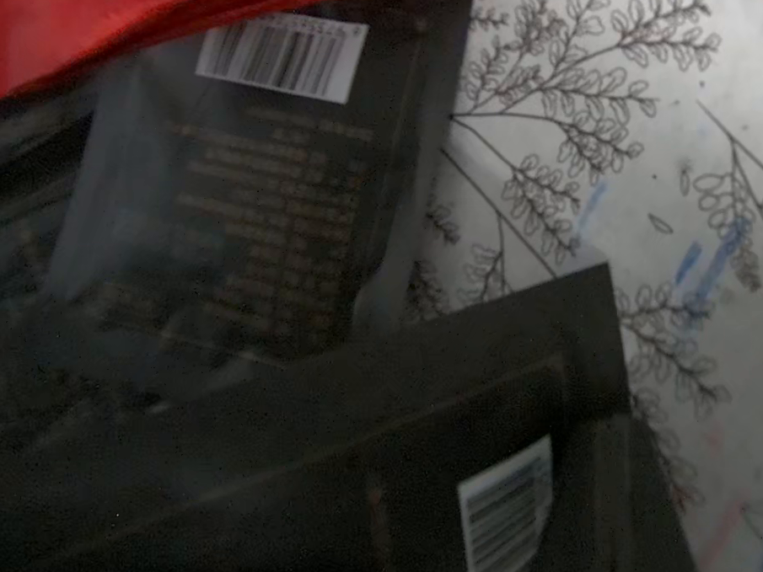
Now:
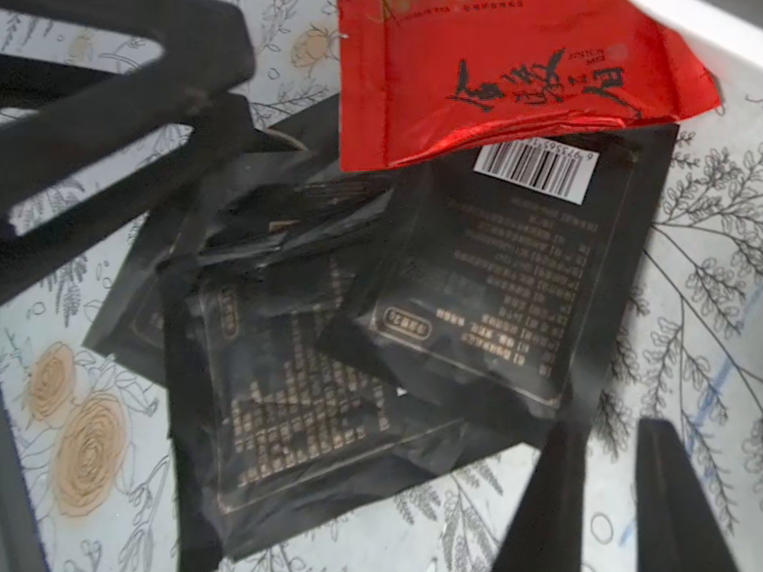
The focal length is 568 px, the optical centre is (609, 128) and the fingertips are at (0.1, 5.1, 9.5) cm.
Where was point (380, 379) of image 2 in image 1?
[104, 379]
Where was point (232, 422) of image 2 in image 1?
out of view
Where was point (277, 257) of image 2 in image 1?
out of view
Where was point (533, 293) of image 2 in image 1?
[289, 238]
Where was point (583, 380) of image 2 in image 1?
[378, 342]
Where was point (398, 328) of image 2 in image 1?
[118, 307]
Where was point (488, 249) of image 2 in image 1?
[223, 185]
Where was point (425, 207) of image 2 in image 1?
[134, 137]
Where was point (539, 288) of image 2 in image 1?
[297, 230]
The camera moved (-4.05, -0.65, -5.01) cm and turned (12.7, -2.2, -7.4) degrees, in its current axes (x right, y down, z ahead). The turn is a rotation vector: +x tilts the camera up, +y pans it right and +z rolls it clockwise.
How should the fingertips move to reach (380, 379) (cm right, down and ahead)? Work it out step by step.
Same point in image 1: (104, 379)
Lens distortion: small
Corrected for the turn = (104, 379) rotated by (-12.7, 2.2, 7.4) degrees = (47, 459)
Parallax in x = 47 - 380 = -333 px
Pixels from centre = 47 - 609 = -562 px
Depth = (focal length * move right - pixels from centre * move ahead) / parallax = (568 * (-4.05) - (-562) * (-5.01)) / (-333) = (-2300.4 - 2815.62) / (-333) = -5116.02 / (-333) = 15.4 cm
Right of the camera: about -6.2 cm
Down from the camera: about 6.4 cm
Offset = (right, down, depth) - fingertips = (-6.2, 6.4, 15.4) - (0.1, 5.1, 9.5) = (-6.3, 1.3, 5.9) cm
Between the fingers? no
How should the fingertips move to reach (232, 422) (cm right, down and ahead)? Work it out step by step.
Same point in image 1: out of view, so can't triangulate
Depth by eye: about 15.6 cm
Right of the camera: about -10.4 cm
Down from the camera: about 7.5 cm
Offset = (right, down, depth) - fingertips = (-10.4, 7.5, 15.6) - (0.1, 5.1, 9.5) = (-10.5, 2.4, 6.1) cm
Between the fingers? no
